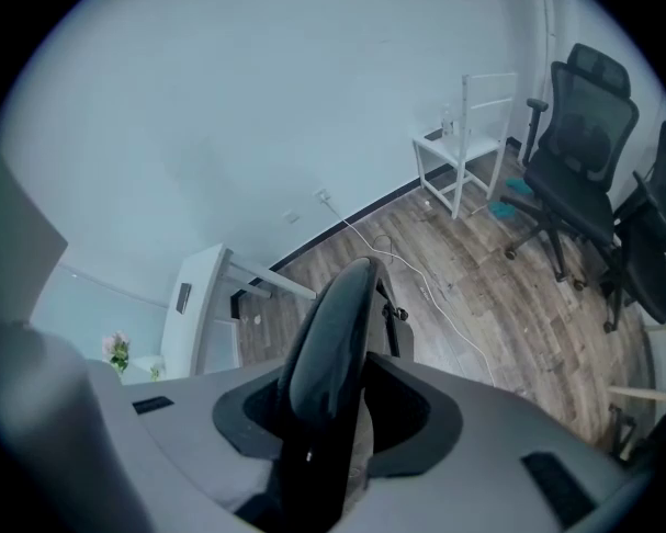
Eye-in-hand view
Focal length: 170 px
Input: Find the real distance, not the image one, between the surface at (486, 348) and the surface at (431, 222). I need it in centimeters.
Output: 86.1 cm
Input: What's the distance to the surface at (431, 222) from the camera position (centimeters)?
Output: 102.2 cm
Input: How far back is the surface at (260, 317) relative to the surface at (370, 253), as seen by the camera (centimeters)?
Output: 27.0 cm
